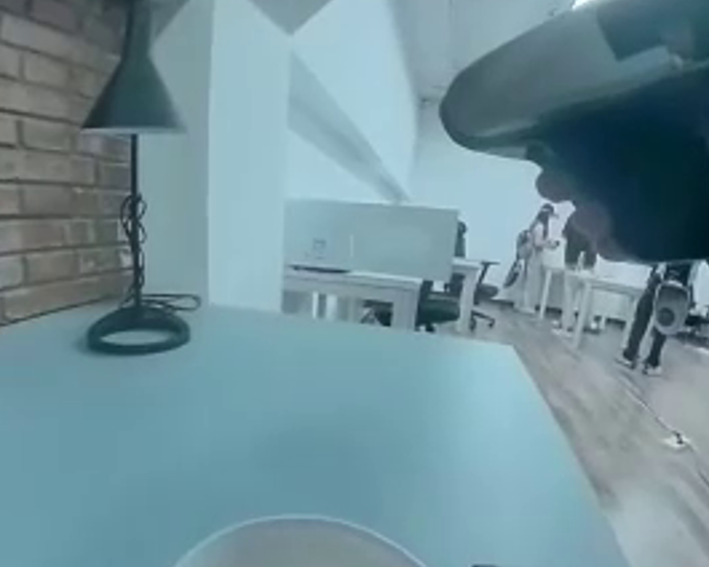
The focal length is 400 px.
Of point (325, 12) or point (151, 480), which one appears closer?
point (151, 480)

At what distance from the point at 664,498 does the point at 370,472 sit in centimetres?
186.4

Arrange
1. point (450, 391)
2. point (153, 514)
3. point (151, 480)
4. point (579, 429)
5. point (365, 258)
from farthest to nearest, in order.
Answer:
1. point (579, 429)
2. point (365, 258)
3. point (450, 391)
4. point (151, 480)
5. point (153, 514)

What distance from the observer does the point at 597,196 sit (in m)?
0.16

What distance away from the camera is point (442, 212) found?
138.3cm

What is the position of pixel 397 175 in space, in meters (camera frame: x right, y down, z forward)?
(0.409, -1.031, 3.938)

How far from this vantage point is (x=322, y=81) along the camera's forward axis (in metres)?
1.57

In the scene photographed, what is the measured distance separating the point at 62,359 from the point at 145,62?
410mm

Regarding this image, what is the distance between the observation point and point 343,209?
1.47m

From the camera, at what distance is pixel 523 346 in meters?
3.60

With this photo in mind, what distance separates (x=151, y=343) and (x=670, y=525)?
72.13 inches

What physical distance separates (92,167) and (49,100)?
0.16m

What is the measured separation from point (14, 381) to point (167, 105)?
387 mm

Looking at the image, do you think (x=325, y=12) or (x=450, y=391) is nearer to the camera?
(x=450, y=391)

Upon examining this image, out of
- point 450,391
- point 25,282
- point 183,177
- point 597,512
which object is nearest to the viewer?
point 597,512

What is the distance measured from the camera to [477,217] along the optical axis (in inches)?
206.22

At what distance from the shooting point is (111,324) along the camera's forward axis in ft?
1.75

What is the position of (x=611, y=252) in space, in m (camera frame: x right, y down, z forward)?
(0.109, -0.017, 0.165)

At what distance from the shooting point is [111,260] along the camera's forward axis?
79.3 cm

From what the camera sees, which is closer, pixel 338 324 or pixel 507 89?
pixel 507 89

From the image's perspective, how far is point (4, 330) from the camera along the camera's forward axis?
1.662 feet

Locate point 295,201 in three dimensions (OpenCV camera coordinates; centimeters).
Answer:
(-21.3, -30.6, 151.7)

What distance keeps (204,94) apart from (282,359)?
612 millimetres
